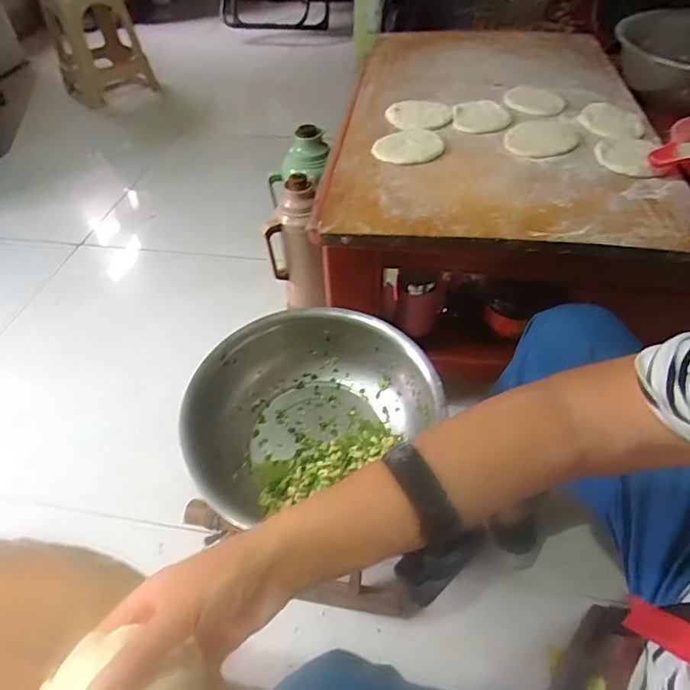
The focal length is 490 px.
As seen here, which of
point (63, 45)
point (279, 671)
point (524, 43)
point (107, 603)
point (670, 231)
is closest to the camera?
point (107, 603)

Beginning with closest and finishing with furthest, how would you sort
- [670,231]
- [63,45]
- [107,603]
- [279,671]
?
[107,603] → [670,231] → [279,671] → [63,45]

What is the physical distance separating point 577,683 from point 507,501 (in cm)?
55.9

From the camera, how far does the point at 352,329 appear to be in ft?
2.395

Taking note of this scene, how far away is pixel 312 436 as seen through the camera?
0.708 metres

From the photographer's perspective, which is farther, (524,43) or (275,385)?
(524,43)

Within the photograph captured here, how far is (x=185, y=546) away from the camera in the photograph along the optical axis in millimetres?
901

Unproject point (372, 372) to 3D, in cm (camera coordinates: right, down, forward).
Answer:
(4.3, 4.3, 75.2)

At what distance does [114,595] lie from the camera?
405 mm

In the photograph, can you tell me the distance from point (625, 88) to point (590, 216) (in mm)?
428

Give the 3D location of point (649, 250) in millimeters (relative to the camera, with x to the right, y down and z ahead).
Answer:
(381, -118, 613)

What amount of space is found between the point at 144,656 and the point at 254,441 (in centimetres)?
44.5

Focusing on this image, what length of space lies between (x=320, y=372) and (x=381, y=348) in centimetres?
10.7

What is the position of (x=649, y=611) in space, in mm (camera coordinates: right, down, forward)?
(239, 209, 384)

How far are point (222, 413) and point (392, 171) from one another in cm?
45.1

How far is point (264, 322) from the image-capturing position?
715 millimetres

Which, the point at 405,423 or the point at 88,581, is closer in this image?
the point at 88,581

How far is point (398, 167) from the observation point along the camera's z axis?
2.516 ft

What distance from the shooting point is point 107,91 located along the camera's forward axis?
6.826 ft

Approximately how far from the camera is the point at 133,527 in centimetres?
88.4

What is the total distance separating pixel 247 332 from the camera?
709 mm

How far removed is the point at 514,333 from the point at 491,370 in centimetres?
8.1

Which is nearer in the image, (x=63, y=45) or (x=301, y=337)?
(x=301, y=337)
